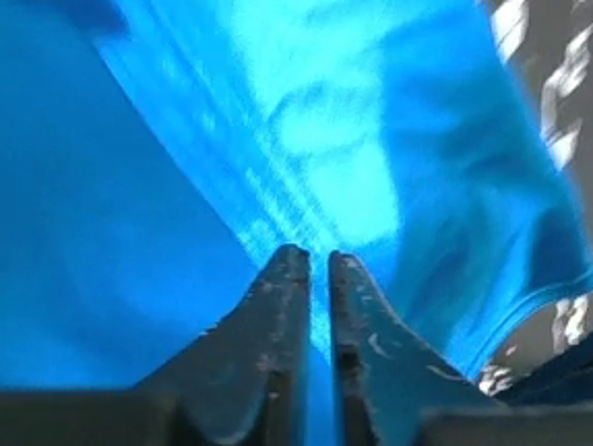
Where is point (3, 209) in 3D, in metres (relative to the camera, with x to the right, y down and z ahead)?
(-0.057, -0.003, 0.160)

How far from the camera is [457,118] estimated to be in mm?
241

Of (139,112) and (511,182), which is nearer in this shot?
(139,112)

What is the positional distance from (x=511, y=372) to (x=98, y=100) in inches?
8.29

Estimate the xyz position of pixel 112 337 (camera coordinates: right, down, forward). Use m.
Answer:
(-0.041, 0.025, 0.185)

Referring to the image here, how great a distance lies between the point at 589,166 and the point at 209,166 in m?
0.181

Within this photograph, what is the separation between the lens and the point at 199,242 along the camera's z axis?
0.632 feet

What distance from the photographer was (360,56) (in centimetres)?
20.9

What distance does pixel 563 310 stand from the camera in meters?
0.326

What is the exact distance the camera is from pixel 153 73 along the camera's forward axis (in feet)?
0.563

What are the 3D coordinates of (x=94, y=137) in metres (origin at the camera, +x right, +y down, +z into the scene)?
(-0.042, -0.018, 0.167)

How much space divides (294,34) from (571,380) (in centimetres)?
12.3

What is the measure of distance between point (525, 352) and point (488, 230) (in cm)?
7.7

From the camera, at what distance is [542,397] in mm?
231

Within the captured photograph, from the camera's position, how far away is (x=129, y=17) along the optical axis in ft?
0.537

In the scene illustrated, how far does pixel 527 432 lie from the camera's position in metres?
0.039

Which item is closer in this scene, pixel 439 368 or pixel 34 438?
pixel 34 438

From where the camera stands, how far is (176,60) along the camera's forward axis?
6.84 inches

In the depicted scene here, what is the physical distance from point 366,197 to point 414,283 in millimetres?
39

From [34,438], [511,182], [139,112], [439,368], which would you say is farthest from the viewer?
[511,182]

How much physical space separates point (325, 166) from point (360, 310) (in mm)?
108

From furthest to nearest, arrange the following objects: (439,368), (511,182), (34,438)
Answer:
(511,182) > (439,368) > (34,438)
